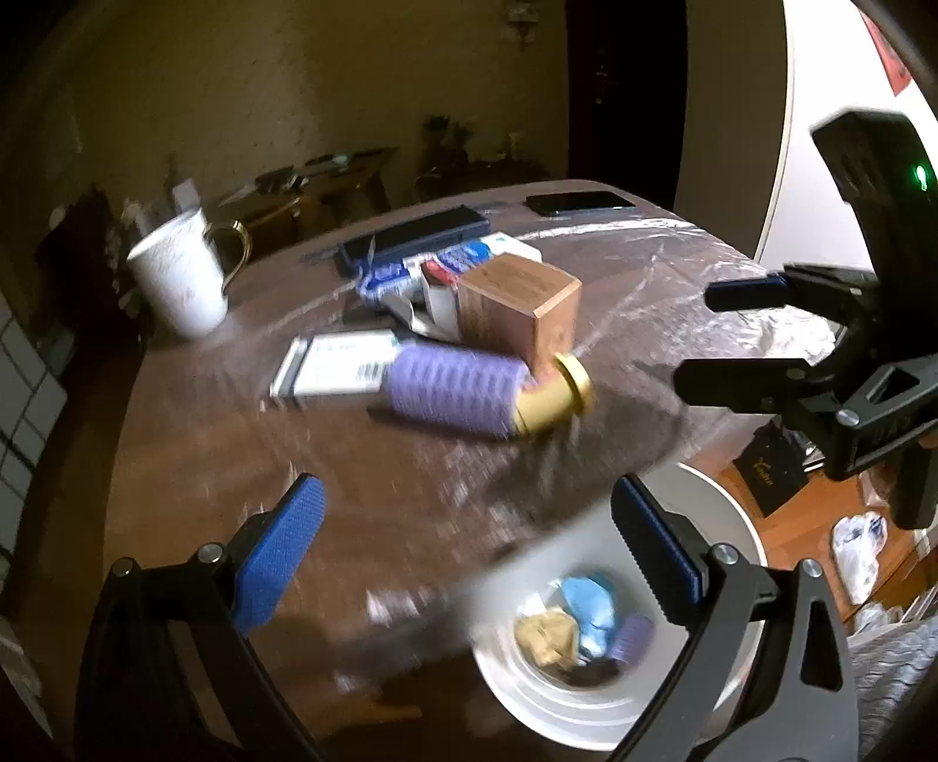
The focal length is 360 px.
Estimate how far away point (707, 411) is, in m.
0.182
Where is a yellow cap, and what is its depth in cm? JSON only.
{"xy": [574, 383], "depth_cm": 17.0}
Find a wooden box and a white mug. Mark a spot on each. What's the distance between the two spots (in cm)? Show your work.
Wooden box: at (516, 311), depth: about 17.3 cm
White mug: at (182, 282), depth: about 23.7 cm
Difference in the image plane: about 28.2 cm
Depth difference = 23.7 - 17.3 = 6.4 cm
Straight-line distance = sqrt(difference in the image plane^2 + depth difference^2) = sqrt(28.2^2 + 6.4^2) = 28.9 cm
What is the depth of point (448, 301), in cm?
22.0
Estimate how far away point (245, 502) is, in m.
0.167
